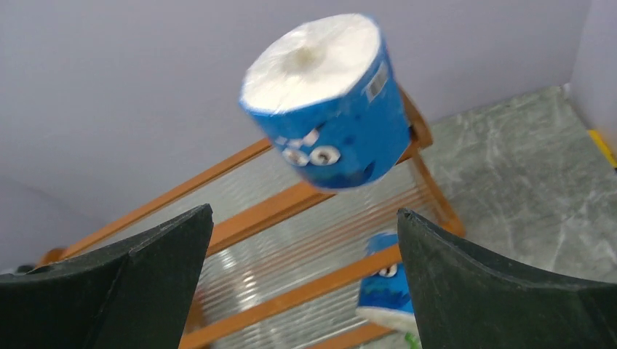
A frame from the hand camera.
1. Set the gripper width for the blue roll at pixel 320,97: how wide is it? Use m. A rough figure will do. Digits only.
0.10
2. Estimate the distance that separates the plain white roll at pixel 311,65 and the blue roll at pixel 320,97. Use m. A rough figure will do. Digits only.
0.03
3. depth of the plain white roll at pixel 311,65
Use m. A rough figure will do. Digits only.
0.22
